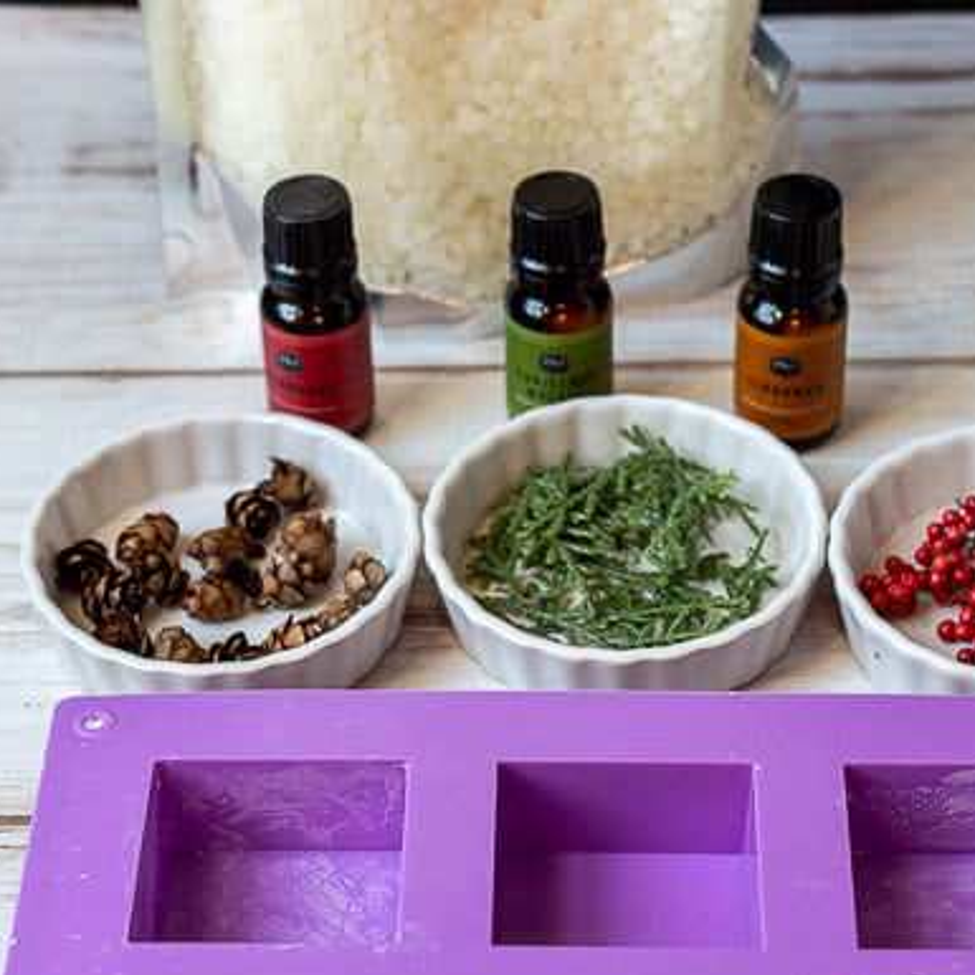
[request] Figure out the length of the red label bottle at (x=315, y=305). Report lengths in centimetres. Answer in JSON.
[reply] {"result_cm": 5.3}
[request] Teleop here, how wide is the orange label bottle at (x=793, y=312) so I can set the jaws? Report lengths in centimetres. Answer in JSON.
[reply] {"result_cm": 2.3}
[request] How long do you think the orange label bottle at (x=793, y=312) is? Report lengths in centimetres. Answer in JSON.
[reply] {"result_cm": 5.7}
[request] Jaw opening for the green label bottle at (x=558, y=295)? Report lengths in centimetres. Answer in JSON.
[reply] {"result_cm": 2.2}
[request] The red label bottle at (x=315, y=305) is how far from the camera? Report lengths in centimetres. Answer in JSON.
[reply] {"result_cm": 71.3}
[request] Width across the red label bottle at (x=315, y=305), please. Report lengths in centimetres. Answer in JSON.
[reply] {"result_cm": 2.2}
